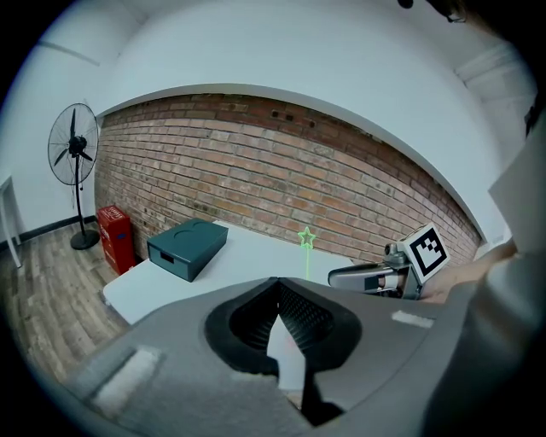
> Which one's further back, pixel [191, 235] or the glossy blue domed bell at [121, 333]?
not in this picture
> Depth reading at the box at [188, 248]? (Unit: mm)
293 millimetres
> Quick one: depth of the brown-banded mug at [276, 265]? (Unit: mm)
not in the image
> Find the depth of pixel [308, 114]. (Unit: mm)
537 millimetres
